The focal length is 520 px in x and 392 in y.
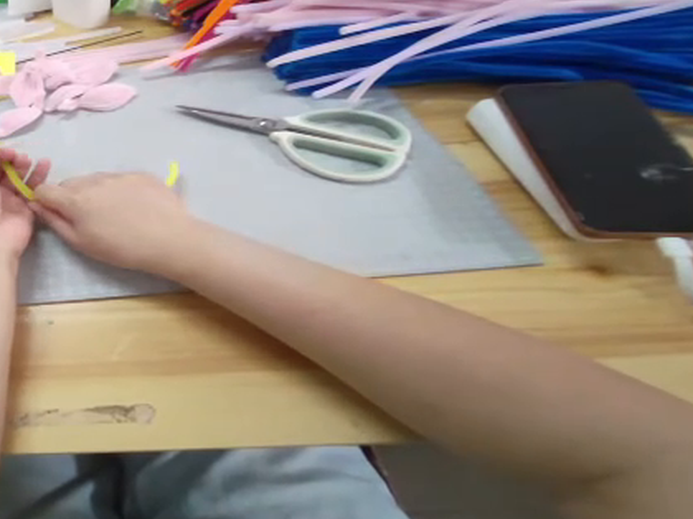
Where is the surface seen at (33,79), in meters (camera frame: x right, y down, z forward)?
(-0.230, -0.207, 0.397)

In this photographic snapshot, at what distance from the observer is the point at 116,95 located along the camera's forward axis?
0.421 metres

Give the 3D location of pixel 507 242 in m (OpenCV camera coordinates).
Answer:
(0.089, -0.017, 0.456)

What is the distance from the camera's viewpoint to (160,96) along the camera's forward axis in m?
0.443

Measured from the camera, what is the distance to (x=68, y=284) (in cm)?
32.4

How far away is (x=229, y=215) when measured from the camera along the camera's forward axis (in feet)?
1.309

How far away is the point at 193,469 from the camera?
401mm

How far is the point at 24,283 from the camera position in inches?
12.31

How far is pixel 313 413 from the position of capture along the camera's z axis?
342 mm

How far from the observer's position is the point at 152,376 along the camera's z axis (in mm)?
318

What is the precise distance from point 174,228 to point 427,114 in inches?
11.24

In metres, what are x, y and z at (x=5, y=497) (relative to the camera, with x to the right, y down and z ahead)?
(-0.211, 0.234, 0.343)

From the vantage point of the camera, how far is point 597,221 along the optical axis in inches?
17.22
